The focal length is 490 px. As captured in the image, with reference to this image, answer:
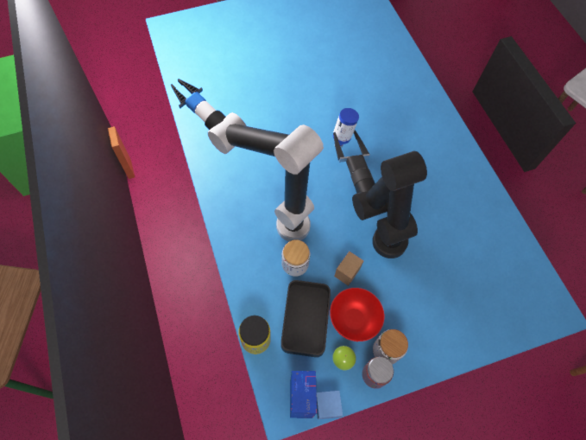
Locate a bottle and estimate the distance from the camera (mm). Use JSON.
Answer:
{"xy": [346, 125], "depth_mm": 1611}

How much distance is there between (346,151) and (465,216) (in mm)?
460

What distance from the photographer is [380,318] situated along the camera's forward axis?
1478 millimetres

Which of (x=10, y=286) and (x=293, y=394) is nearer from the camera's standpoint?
(x=293, y=394)

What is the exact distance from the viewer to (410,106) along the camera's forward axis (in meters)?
1.869

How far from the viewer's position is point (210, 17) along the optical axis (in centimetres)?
204.4

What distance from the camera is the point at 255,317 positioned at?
138.5 centimetres

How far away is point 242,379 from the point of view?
7.115ft

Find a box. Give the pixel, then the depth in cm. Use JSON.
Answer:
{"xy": [303, 394], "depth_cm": 124.7}

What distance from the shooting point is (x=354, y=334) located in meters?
1.484

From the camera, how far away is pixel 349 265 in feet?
4.960

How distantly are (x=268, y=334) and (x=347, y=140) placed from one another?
0.704 metres

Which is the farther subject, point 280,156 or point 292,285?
point 292,285

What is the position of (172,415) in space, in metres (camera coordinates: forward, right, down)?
(1.936, -0.472, 0.761)

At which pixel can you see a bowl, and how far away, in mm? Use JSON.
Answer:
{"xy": [356, 315], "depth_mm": 1518}

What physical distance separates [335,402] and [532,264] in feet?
2.566

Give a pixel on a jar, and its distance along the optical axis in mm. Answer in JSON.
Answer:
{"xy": [391, 346], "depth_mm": 1370}

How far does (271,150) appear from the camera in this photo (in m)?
1.261

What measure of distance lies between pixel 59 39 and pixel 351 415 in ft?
6.275

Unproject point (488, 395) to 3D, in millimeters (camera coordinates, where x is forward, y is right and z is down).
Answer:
(2177, 838, 750)

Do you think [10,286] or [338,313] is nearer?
[338,313]
